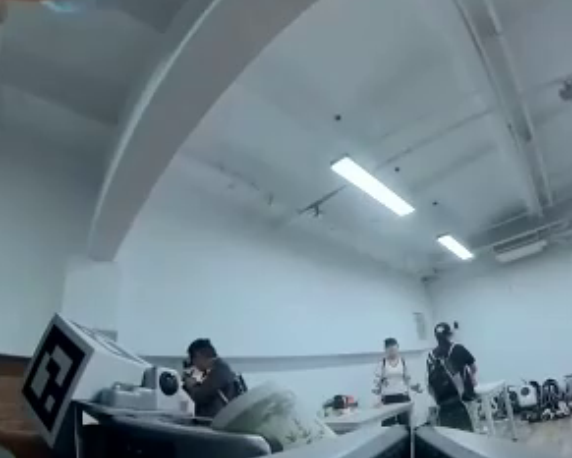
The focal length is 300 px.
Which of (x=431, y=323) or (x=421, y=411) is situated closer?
(x=421, y=411)

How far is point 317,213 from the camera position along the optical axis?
3.589m

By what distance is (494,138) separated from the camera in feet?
9.601

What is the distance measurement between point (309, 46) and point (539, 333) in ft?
18.929

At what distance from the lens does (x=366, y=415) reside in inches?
103.18

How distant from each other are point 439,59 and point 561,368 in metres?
5.416

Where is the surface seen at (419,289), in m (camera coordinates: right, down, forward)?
(2.809, 1.283, 5.830)

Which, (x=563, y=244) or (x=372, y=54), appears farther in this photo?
(x=563, y=244)

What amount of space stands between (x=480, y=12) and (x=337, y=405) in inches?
168.58

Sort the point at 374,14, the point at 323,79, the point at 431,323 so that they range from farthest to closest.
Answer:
the point at 431,323 → the point at 323,79 → the point at 374,14

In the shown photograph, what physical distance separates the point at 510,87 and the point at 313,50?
1909 millimetres

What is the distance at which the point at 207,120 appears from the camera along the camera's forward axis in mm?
2959

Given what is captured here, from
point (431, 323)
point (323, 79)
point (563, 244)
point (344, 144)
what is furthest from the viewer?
point (431, 323)

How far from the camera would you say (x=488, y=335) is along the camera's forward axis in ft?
15.381

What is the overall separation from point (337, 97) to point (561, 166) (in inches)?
141.60

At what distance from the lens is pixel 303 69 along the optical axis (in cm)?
250.2

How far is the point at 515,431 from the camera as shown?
2440 mm

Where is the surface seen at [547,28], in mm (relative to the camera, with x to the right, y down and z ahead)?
(2127, -2038, 1827)

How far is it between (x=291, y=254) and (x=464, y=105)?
274.8 centimetres

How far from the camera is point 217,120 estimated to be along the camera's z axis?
2.962 meters

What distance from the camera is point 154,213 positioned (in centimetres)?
315.7

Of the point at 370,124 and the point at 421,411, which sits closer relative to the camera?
the point at 370,124

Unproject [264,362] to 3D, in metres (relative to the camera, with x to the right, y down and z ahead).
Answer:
(-0.310, 1.471, 3.253)
